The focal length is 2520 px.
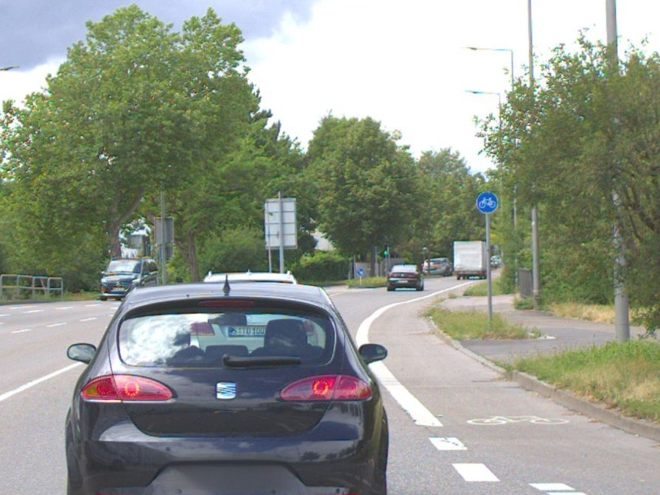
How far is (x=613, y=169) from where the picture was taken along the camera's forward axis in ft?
83.2

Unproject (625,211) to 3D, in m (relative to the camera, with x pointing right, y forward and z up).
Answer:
(3.00, 25.87, 0.36)

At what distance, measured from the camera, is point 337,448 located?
41.0ft

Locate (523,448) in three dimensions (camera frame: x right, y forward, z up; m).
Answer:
(1.64, 21.50, -1.69)

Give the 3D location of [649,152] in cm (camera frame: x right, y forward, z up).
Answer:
(317, 2530, 94)

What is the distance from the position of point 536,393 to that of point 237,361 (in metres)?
17.0

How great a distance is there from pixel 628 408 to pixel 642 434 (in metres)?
1.52

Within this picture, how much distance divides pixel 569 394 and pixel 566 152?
4450 millimetres

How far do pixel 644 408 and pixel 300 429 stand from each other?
1192 cm

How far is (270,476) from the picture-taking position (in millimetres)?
12470

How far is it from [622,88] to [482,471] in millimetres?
8546

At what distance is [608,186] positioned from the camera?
25.6 m

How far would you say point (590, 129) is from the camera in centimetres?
2582

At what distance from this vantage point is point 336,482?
12.5 meters

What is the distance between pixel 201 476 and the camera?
12.5 metres

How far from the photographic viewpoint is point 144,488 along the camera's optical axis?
1248cm

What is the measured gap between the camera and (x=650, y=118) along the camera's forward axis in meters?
25.6
